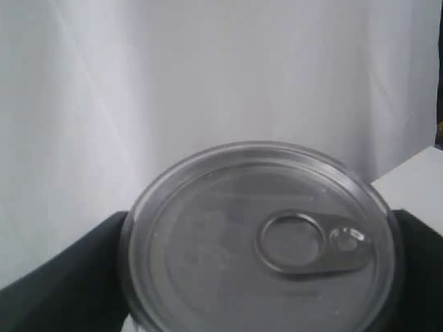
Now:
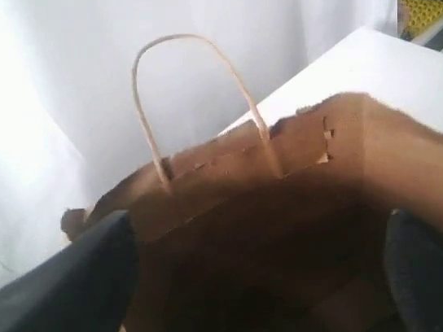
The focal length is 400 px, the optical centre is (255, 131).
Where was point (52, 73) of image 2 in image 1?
[160, 170]
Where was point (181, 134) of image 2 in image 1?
hidden
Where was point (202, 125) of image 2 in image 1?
hidden
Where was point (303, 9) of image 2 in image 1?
[375, 126]
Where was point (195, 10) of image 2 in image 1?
[280, 124]
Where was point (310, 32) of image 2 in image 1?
[380, 146]
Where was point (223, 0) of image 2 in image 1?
[305, 116]
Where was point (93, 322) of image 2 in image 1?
on the gripper
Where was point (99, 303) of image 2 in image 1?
on the gripper
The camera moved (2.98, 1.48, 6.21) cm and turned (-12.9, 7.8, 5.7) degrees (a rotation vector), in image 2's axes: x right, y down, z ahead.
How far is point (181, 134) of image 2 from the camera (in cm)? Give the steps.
Same point in image 1: hidden, so can't triangulate
Depth ≈ 65.8 cm
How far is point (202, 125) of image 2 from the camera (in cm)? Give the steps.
Same point in image 1: hidden, so can't triangulate
Depth ≈ 68.4 cm
